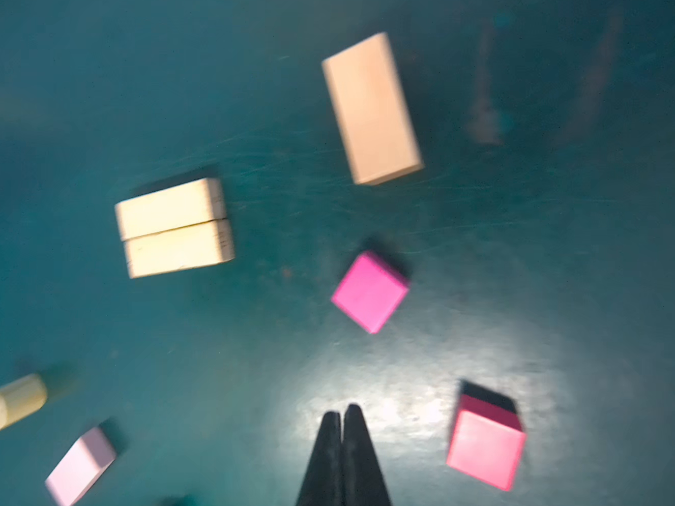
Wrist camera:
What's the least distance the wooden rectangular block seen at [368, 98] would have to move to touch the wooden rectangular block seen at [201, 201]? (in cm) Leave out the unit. 9.3
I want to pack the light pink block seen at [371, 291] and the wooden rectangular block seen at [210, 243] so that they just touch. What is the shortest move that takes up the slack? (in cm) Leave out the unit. 7.4
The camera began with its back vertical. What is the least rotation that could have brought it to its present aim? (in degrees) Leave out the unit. 70
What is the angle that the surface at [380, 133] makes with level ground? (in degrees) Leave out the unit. 1
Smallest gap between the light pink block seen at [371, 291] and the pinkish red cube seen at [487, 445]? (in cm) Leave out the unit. 5.2
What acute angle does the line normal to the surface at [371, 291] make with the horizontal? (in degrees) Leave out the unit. 88
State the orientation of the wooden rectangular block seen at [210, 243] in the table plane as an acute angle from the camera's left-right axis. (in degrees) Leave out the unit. 11
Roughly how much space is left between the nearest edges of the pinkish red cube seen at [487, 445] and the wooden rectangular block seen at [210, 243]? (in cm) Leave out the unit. 15.2
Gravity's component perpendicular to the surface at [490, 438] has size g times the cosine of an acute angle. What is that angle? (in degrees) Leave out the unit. 1
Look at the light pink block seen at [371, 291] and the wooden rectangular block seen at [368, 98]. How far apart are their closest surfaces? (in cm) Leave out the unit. 3.5
